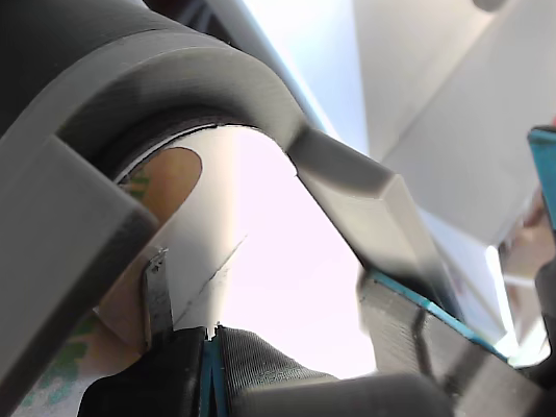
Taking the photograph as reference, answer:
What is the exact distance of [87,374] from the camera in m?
0.113

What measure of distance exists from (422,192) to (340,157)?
8.38 inches

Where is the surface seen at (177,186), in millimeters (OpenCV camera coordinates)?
(-15, -3, 109)

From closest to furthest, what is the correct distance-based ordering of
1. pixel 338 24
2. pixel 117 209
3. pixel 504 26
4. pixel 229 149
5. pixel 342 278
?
pixel 117 209, pixel 229 149, pixel 342 278, pixel 338 24, pixel 504 26

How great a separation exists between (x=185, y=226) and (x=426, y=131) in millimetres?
255

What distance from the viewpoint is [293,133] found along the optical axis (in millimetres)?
134

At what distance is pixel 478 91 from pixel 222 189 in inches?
10.45

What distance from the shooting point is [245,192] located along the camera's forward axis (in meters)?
0.122

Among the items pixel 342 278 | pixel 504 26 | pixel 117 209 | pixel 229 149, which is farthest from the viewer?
pixel 504 26

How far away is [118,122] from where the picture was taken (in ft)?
0.341

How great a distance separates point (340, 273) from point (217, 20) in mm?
127

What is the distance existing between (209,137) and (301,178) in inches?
1.21

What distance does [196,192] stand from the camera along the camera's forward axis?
0.112 m

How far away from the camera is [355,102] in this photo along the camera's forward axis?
31.4cm

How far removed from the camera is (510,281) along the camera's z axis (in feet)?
1.290

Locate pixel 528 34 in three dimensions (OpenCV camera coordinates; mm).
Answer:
(135, -94, 355)

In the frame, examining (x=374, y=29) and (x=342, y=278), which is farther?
(x=374, y=29)

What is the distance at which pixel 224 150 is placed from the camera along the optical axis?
0.370 feet

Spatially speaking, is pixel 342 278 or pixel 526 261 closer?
pixel 342 278

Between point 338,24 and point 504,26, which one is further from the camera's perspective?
point 504,26

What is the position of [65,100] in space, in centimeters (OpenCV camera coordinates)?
(-3.1, -1.6, 9.9)

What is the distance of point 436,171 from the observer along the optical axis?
0.339 meters
